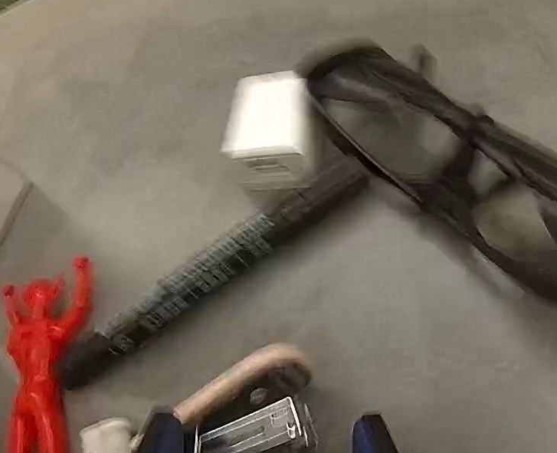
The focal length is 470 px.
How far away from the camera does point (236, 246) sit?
0.478ft

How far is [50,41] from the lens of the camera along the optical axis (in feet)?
1.09

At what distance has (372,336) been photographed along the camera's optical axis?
0.12 metres

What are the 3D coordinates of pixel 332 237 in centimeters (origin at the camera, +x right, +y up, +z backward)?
(1.7, -0.3, -14.7)

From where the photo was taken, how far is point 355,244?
14.3 cm

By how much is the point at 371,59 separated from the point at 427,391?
0.384 feet

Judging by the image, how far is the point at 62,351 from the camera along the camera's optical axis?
151 mm

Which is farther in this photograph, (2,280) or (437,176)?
(2,280)

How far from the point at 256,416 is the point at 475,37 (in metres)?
0.18

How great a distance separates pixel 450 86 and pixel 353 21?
2.69 inches

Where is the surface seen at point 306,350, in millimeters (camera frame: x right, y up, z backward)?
(8, -34, -128)

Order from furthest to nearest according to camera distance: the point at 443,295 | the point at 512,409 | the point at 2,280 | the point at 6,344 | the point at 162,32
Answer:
the point at 162,32 → the point at 2,280 → the point at 6,344 → the point at 443,295 → the point at 512,409

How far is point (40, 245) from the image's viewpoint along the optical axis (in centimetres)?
19.1

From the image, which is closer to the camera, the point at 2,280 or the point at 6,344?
the point at 6,344

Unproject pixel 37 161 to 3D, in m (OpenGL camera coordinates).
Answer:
(-0.129, 0.039, -0.232)

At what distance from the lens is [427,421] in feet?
0.35

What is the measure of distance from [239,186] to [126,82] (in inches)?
4.69

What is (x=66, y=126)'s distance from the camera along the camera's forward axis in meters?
0.24

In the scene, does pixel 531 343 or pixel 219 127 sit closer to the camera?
pixel 531 343

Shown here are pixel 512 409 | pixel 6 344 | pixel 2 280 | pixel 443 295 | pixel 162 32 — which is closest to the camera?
pixel 512 409

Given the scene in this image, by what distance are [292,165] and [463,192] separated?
0.06m

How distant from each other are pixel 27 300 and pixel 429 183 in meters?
0.15

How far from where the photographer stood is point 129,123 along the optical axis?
218 millimetres
